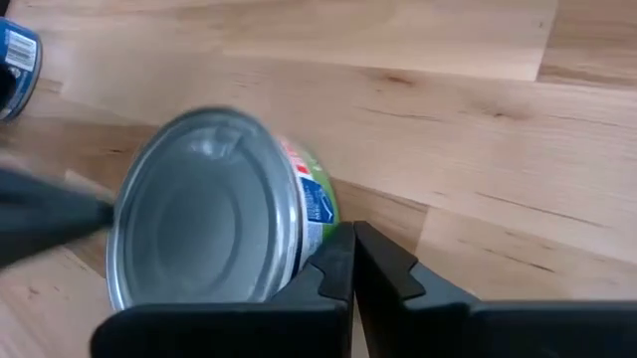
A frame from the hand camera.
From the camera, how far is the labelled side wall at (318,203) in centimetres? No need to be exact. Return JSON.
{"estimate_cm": 10}
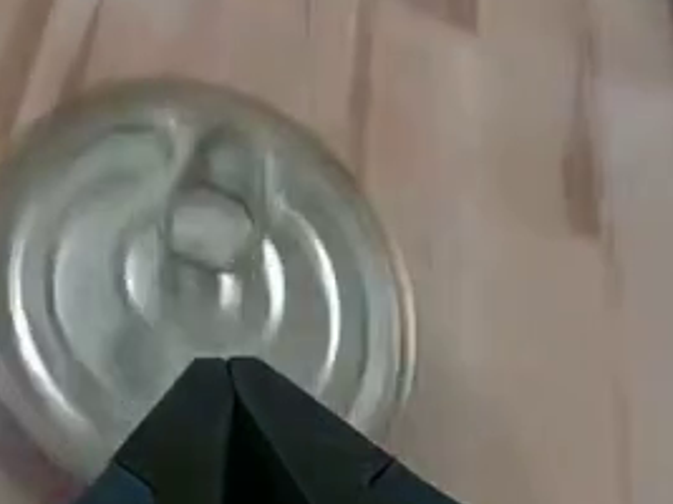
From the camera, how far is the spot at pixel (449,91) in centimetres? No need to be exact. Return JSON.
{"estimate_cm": 28}
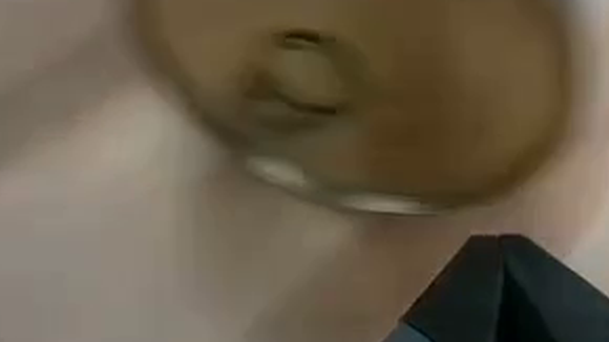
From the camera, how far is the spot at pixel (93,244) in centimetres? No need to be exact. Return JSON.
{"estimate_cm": 14}
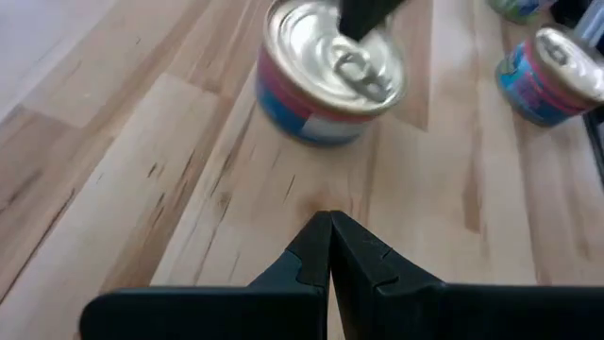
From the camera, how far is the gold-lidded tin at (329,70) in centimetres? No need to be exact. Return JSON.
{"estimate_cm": 16}
